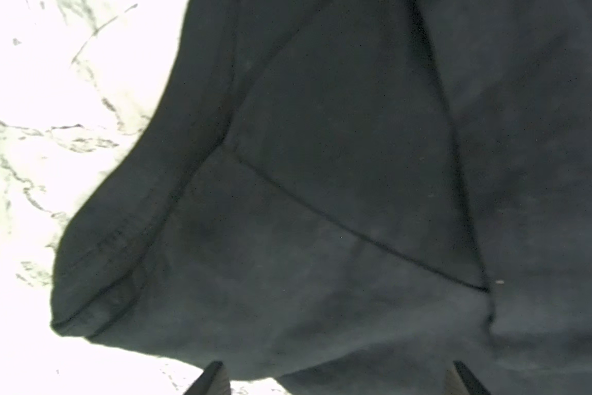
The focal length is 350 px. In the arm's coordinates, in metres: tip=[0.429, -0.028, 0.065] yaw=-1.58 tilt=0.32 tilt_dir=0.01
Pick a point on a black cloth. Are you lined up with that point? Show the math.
Black cloth: pixel (473, 151)
Where the gripper would land: (332, 300)
Error right in the picture: about 0.050 m
Error up in the picture: about 0.055 m
Picture right, in the arm's axes = (cos(yaw), sin(yaw)) = (cos(-1.58), sin(-1.58)) = (-0.009, -1.000)
Picture up, in the arm's axes = (-sin(yaw), cos(yaw)) = (1.000, -0.009)
Move = error right * picture right + error up * picture up = 0.050 * (-0.009, -1.000) + 0.055 * (1.000, -0.009) = (0.055, -0.050) m
Goal = tip + move = (0.429, -0.028) + (0.055, -0.050) = (0.484, -0.078) m
Distance to move = sqrt(0.055^2 + (-0.050)^2) = 0.074 m
Lined up (within 0.02 m)? 0.074 >= 0.02, so no
